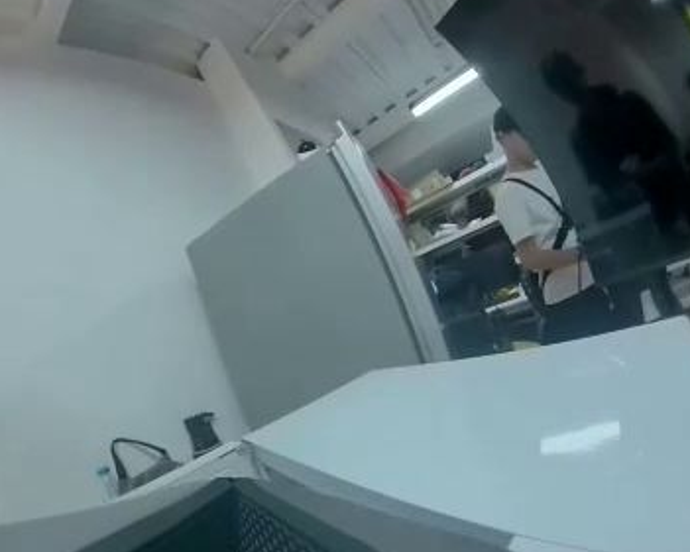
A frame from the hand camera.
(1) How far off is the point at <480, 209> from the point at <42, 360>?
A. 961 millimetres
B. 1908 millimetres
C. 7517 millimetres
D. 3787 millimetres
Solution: D.
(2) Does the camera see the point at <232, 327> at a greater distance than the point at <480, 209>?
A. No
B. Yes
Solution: A.
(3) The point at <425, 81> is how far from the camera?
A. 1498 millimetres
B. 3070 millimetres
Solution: B.
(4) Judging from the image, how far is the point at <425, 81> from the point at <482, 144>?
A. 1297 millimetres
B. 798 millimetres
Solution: A.
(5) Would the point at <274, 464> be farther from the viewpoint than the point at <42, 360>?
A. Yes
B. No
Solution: B.
